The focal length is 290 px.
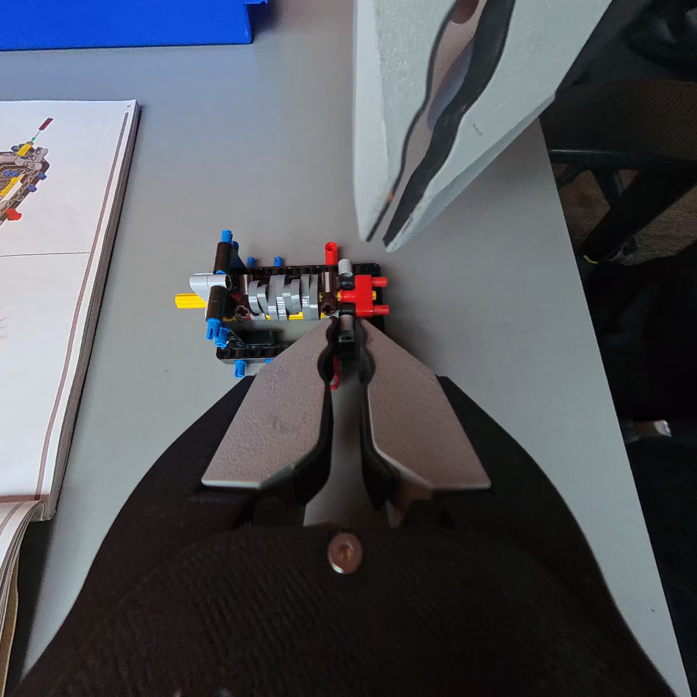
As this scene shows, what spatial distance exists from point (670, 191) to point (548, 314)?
0.280 m

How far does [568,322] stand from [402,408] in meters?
0.151

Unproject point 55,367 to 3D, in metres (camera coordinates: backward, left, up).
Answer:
(-0.149, 0.149, -0.010)

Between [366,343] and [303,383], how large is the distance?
3.1 centimetres

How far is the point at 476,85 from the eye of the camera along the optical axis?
0.280 feet

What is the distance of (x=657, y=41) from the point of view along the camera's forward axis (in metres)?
0.534

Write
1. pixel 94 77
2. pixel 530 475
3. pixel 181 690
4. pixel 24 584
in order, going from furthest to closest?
pixel 94 77 → pixel 24 584 → pixel 530 475 → pixel 181 690

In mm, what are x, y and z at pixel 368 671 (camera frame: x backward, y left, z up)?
(-38, -3, -42)

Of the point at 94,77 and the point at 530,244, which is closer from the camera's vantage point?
the point at 530,244

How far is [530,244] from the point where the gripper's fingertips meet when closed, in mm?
137

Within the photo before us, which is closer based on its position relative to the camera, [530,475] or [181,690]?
[181,690]

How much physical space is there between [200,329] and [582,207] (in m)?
1.439

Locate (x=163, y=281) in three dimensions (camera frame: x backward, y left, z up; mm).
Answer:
(-174, 110, 40)

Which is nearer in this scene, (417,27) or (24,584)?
(417,27)

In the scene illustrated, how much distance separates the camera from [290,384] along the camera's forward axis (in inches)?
3.59

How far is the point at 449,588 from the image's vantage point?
46 millimetres

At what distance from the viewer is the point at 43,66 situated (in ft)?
0.750

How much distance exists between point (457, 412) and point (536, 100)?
0.304 ft

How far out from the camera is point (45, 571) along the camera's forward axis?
4.97 inches

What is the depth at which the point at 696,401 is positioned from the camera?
0.538ft

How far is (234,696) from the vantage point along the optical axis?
0.037m

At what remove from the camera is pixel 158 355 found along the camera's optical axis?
159 millimetres

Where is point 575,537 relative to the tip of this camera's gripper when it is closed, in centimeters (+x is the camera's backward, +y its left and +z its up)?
(9.7, -4.3, -5.1)

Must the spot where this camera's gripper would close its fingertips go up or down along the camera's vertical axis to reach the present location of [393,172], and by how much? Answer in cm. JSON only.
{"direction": "up", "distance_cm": 4.0}

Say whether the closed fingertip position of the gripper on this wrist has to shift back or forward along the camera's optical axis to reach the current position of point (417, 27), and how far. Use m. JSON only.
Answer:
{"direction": "back", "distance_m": 0.079}

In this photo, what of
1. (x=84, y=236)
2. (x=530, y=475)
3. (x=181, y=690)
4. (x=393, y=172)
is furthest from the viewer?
(x=84, y=236)

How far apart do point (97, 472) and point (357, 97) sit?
18.8 centimetres
